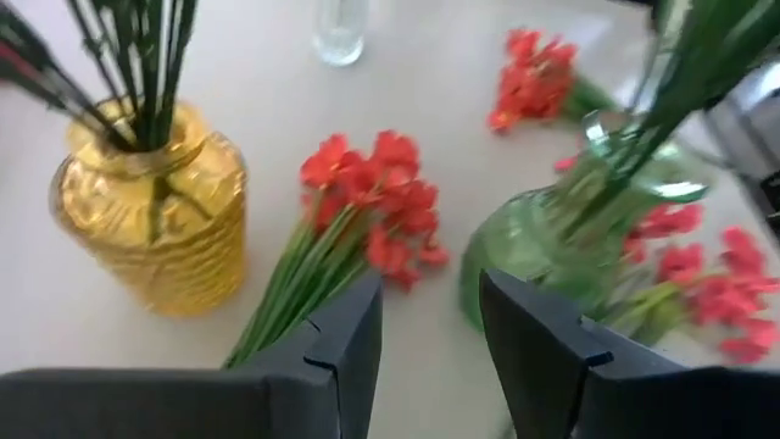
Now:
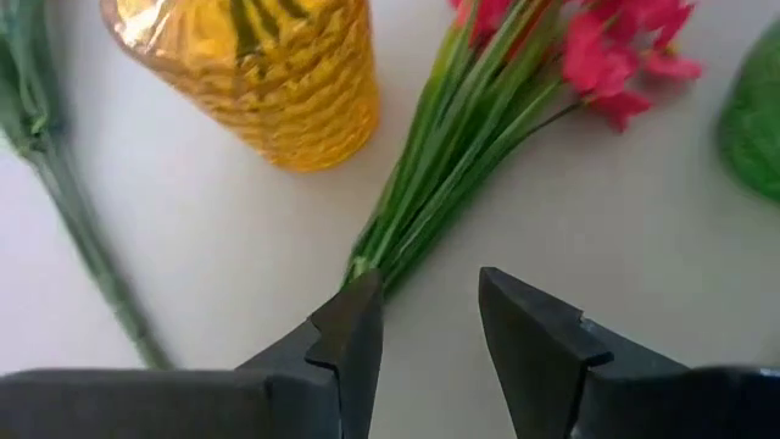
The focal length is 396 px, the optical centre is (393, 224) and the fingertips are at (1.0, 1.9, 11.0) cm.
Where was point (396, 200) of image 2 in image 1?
[256, 333]
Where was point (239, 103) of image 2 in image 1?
[144, 270]
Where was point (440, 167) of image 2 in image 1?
[288, 312]
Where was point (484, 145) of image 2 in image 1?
[319, 298]
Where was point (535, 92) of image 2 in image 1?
[353, 265]
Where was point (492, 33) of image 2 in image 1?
[326, 228]
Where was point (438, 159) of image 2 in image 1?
[287, 306]
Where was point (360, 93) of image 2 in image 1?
[234, 261]
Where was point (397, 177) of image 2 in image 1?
[254, 322]
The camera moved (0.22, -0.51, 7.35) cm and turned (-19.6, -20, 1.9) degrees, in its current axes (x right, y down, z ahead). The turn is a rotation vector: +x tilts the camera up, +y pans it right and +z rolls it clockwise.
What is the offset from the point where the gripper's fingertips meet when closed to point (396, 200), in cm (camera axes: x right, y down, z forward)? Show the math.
Match in image 1: (256, 333)
Lens distortion: small
With the camera's turn undone = (256, 333) rotated by (19.6, 20, -1.9) degrees = (404, 193)
Disparity in x = 404 - 396 = 8 px, too small to triangulate
Depth by eye ≈ 14.4 cm
Right of the camera = (x - centre x) × depth / focal length = (396 - 393) × 14.4 / 396 = 0.1 cm
Down from the camera = (y - centre y) × depth / focal length = (200 - 224) × 14.4 / 396 = -0.9 cm
From the fingertips = (right, down, depth) - fingertips = (0.1, -0.9, 14.4) - (1.0, 1.9, 11.0) = (-0.9, -2.8, 3.4) cm
Would closing now pinch that exact spot? no
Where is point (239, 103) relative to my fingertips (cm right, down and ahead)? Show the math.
Match in image 1: (144, 270)
Lens distortion: small
With the camera's turn undone = (144, 270) rotated by (19.6, 20, -1.9) degrees = (306, 140)
Disparity in x = 306 - 239 = 67 px
Pixels from centre = 306 - 393 = -87 px
Depth = (focal length × move right - pixels from centre × move ahead) / disparity = (396 × 0.22 - (-87) × 7.35) / 67 = (87.12 - (-639.45)) / 67 = 726.57 / 67 = 10.8 cm
Right of the camera = (x - centre x) × depth / focal length = (239 - 393) × 10.8 / 396 = -4.2 cm
Down from the camera = (y - centre y) × depth / focal length = (103 - 224) × 10.8 / 396 = -3.3 cm
From the fingertips = (right, down, depth) - fingertips = (-4.2, -3.3, 10.8) - (1.0, 1.9, 11.0) = (-5.2, -5.2, -0.2) cm
Would closing now pinch that exact spot? no
